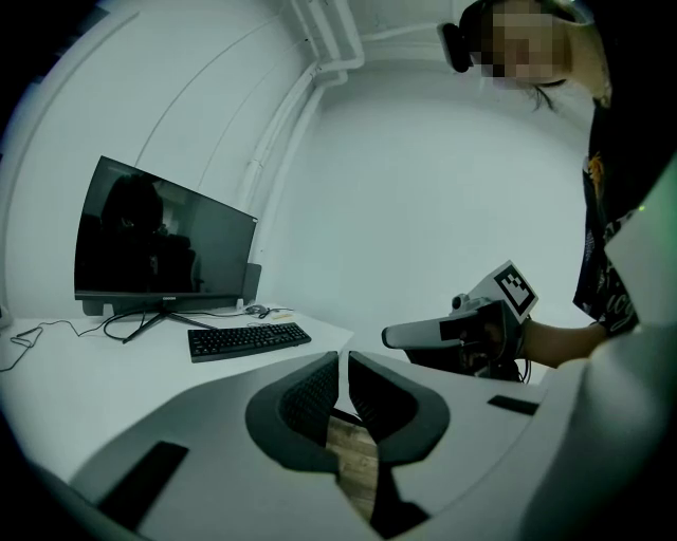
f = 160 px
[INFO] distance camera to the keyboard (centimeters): 47.6
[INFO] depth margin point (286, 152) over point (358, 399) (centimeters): 85.0
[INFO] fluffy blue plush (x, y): not in this picture
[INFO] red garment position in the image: red garment not visible
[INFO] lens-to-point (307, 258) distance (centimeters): 108.8
